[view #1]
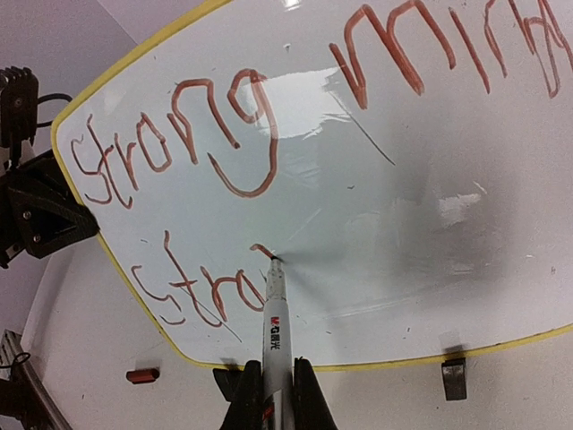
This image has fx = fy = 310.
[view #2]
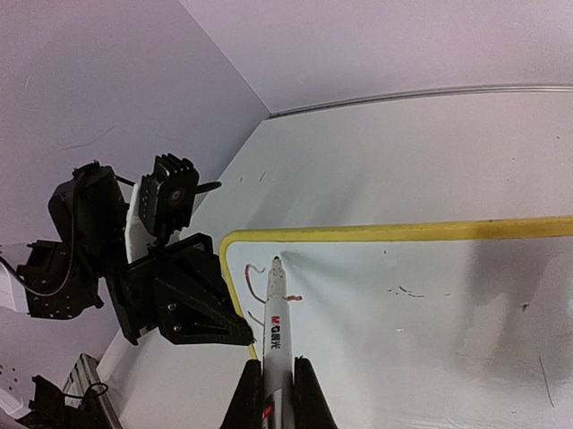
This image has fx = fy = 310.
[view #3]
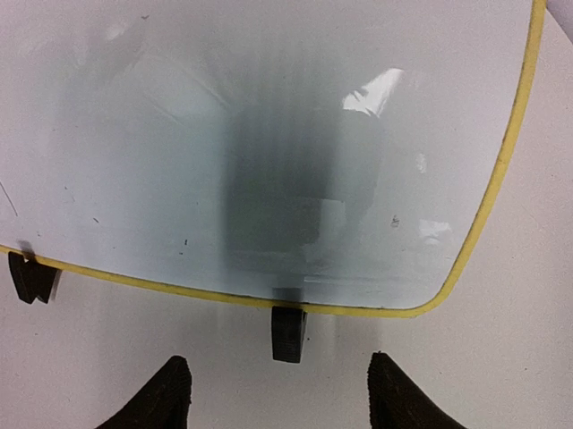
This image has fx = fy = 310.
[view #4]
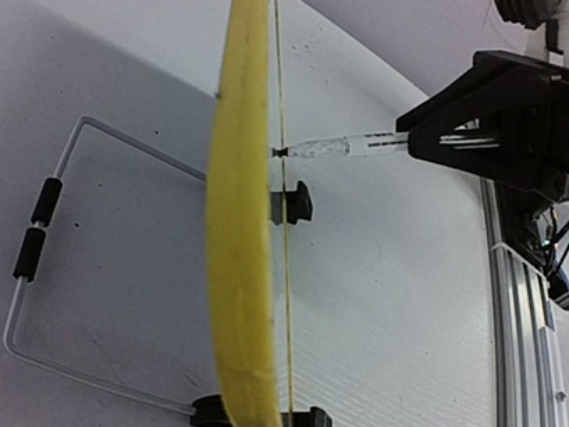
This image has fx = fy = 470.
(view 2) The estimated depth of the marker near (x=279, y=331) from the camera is 11 centimetres.
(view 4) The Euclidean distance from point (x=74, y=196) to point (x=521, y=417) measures 38 centimetres.
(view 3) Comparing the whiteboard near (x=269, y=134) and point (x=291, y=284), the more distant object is point (x=291, y=284).
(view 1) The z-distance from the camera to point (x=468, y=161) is 10 centimetres.
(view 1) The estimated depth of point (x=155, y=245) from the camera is 17 centimetres.
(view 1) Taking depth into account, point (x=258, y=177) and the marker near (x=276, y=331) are 6 centimetres apart.
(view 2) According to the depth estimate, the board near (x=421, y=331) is 12 centimetres from the camera.
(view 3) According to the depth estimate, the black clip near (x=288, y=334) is 13 centimetres from the camera.
